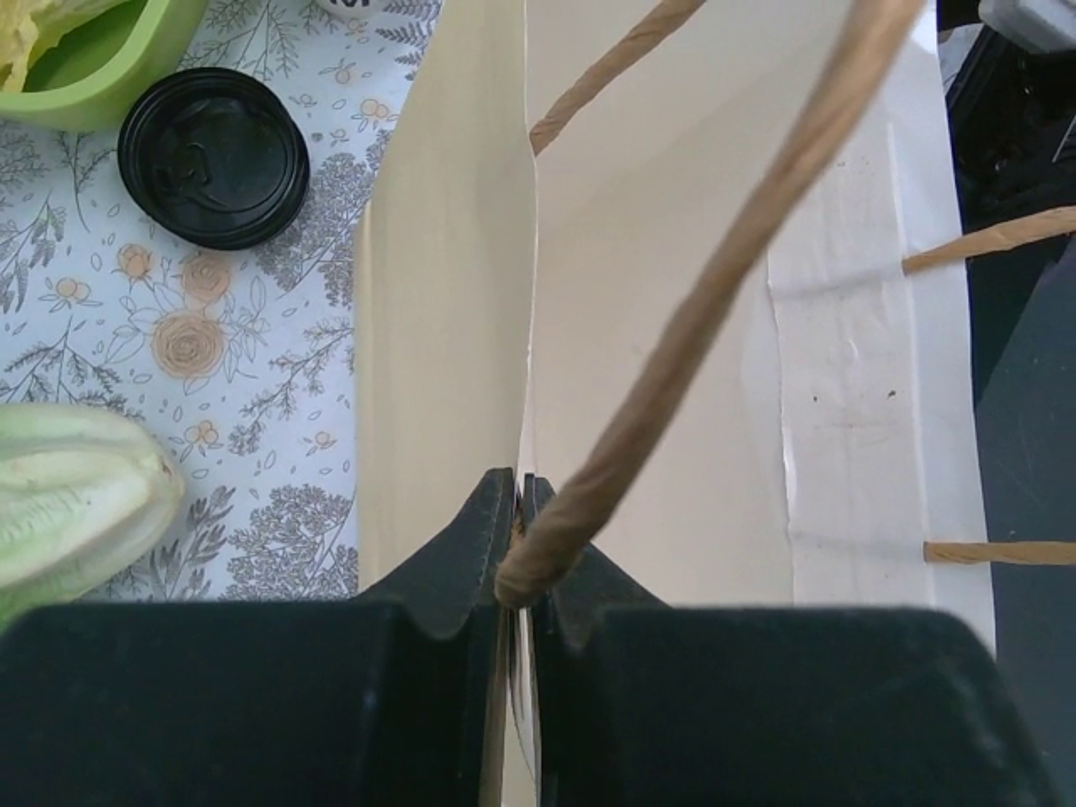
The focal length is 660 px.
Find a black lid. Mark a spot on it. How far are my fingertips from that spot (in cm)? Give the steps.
Where the fingertips would meet: pixel (518, 489), depth ≈ 14.9 cm
Black lid: pixel (214, 160), depth ≈ 35.7 cm
Forward = object depth - fingertip depth = 35.7 - 14.9 = 20.8 cm
Right of the fingertips ≈ -16.8 cm
Down from the fingertips ≈ -15.4 cm
Straight-line distance = sqrt(forward^2 + right^2 + down^2) = sqrt(20.8^2 + (-16.8)^2 + (-15.4)^2) = 30.9 cm
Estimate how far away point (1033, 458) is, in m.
0.476
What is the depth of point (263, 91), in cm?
35.2
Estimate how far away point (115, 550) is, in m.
0.318
